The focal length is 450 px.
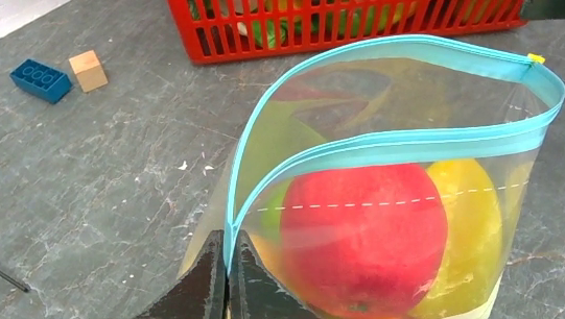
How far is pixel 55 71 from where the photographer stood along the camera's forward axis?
489 mm

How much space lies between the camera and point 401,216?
0.190 m

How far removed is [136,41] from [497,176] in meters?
0.476

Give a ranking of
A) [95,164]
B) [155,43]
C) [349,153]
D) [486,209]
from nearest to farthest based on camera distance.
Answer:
[349,153] < [486,209] < [95,164] < [155,43]

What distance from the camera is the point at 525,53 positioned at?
0.519 metres

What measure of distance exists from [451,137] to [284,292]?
0.361 ft

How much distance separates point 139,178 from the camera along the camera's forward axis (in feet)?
1.384

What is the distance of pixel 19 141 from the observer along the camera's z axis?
455mm

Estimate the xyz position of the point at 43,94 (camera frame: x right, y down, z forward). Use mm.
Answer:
(-264, -72, 476)

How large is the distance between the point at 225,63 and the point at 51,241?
27.0 centimetres

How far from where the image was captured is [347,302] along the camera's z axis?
19.2 cm

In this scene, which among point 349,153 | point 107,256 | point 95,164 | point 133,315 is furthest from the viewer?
point 95,164

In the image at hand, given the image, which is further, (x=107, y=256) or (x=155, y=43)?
(x=155, y=43)

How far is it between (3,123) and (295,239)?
434 mm

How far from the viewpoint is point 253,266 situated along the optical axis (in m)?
0.110

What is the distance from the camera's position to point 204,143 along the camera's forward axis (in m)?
0.448

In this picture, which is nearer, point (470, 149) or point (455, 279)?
point (470, 149)

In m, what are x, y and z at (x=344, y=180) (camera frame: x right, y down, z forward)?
(0.024, 0.009, 0.180)

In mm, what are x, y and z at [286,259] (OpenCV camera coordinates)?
(1, 40, 181)

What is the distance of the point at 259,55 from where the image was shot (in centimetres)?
50.9

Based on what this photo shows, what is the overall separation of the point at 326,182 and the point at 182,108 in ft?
1.087

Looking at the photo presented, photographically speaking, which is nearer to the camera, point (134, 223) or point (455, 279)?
point (455, 279)

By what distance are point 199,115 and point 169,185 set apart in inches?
3.59
